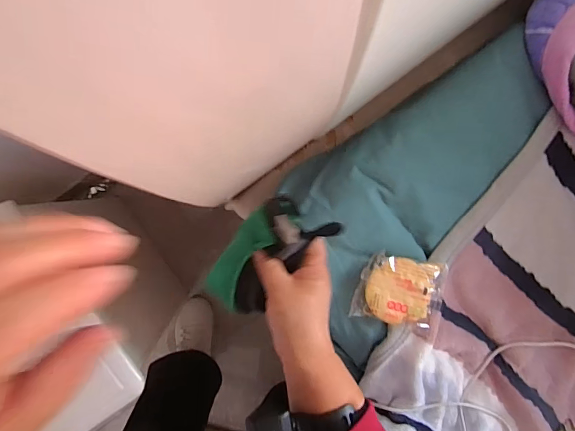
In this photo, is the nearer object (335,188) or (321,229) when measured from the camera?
(321,229)

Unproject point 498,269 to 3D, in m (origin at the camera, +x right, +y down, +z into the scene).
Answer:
(0.259, 0.064, 0.470)

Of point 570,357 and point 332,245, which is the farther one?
point 570,357

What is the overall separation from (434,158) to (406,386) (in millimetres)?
270

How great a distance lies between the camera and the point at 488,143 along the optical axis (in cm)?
44.5

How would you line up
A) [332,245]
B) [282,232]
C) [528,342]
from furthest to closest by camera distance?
[528,342] > [332,245] > [282,232]

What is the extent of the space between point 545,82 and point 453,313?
288 millimetres

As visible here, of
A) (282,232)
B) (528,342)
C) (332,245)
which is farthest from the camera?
(528,342)

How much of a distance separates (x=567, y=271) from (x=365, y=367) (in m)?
0.277

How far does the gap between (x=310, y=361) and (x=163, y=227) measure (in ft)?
2.550

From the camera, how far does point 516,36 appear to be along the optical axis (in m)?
0.448

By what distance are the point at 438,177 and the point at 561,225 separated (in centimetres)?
17.1

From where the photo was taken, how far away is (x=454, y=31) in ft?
1.519

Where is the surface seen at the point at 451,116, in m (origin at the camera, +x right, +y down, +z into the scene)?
(0.193, -0.116, 0.443)

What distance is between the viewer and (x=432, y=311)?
1.458 feet

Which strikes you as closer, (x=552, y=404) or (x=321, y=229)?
(x=321, y=229)

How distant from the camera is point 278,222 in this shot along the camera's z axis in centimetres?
34.4

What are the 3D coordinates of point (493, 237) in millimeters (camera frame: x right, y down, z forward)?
(256, 25, 473)

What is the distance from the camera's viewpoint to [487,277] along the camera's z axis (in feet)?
1.542

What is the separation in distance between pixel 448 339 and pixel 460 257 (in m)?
0.099

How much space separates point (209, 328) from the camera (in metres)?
0.962

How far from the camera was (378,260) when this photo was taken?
0.428m

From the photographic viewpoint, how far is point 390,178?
0.442 meters
